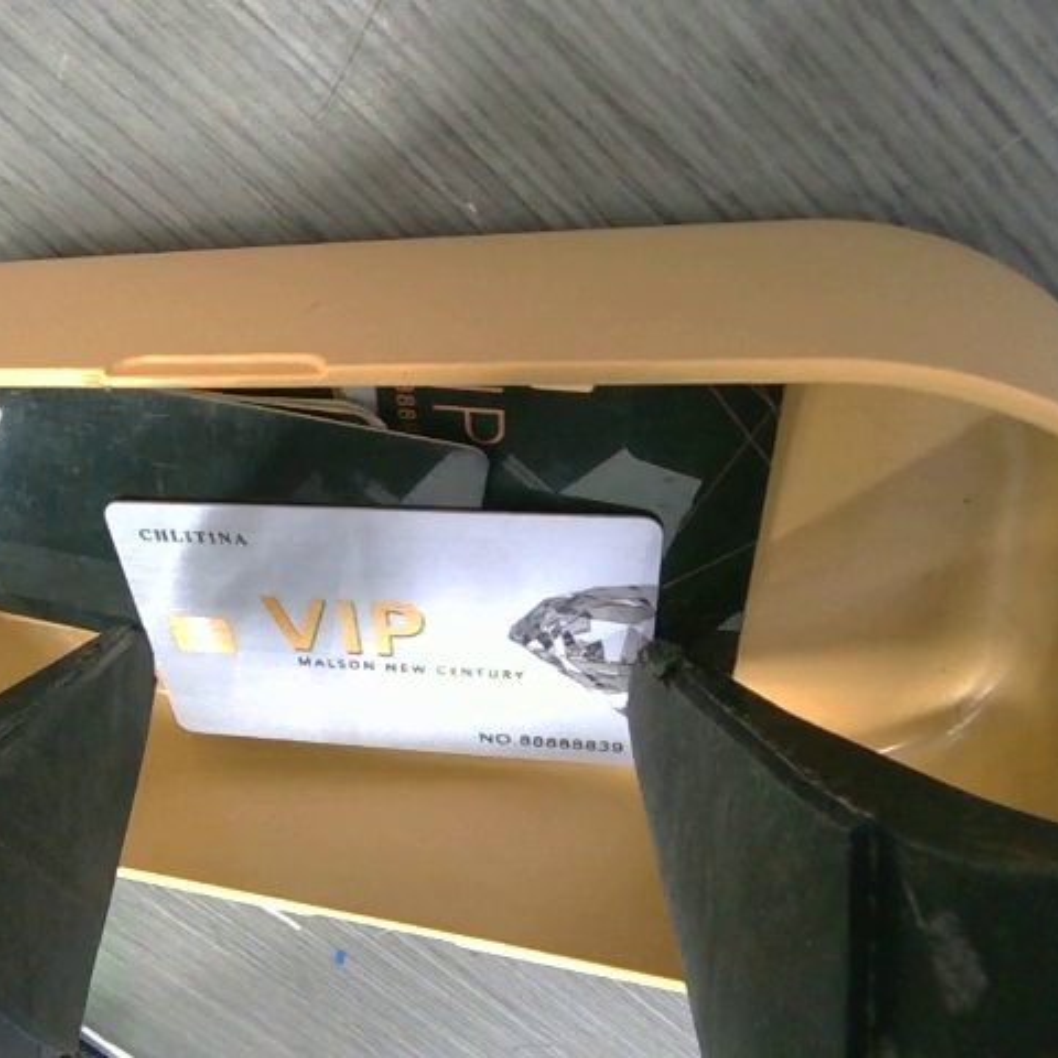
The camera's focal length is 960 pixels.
When the silver-white VIP card located at column 360, row 627 is dragged toward the photo's centre, which side of it trails, left or right?
=> left
If the silver-white VIP card located at column 360, row 627 and the black VIP card located at column 29, row 452 were packed into a tray keeping their left-to-right order from the photo, which end would the silver-white VIP card located at column 360, row 627 go in, left or right?
=> right
